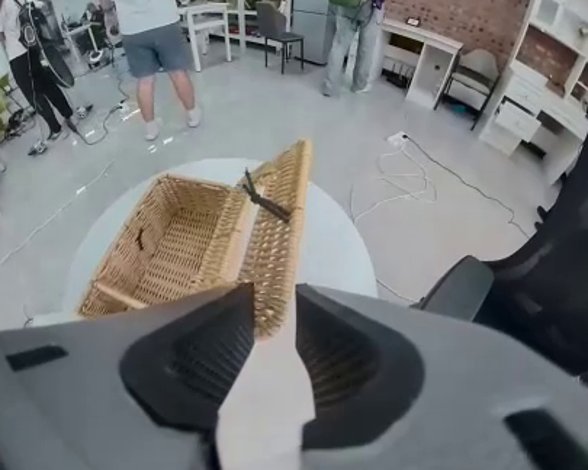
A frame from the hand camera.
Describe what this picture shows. A gripper is at the lid of an open, empty wicker basket on a round white table, in a room with people standing, desks and chairs in the background.
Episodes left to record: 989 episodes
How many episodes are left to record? 989 episodes
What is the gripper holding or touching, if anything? The lid of a wicker basket
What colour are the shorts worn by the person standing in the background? Bluish grey
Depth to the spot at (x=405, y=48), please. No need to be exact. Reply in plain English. In this image, the depth of the spot at (x=405, y=48) is roughly 1.9 m.
